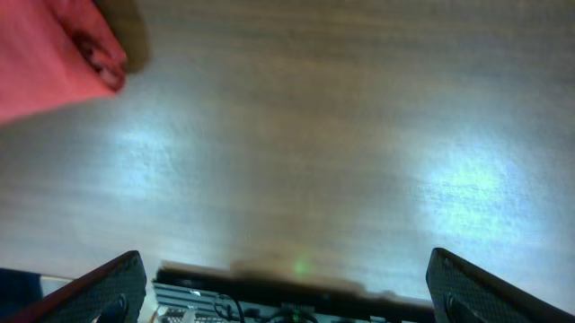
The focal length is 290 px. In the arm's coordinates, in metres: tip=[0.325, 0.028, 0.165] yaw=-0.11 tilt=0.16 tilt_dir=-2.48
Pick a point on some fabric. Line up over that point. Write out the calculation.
Fabric: at (63, 55)
Spot straight below the gripper: (312, 90)
Offset right in the image ≈ -0.171 m
Offset up in the image ≈ 0.034 m
Image right, in the arm's axes = (cos(yaw), sin(yaw)) = (cos(-0.11), sin(-0.11)) = (0.994, -0.110)
Image up, in the arm's axes = (-sin(yaw), cos(yaw)) = (0.110, 0.994)
Move = offset right × image right + offset up × image up = -0.171 × (0.994, -0.110) + 0.034 × (0.110, 0.994) = (-0.166, 0.053) m
Goal = tip + move = (0.325, 0.028) + (-0.166, 0.053) = (0.159, 0.081) m
Distance to move = √((-0.166)² + 0.053²) = 0.174 m
Lined up before the move (within 0.02 m)? 0.174 ≥ 0.02, so no
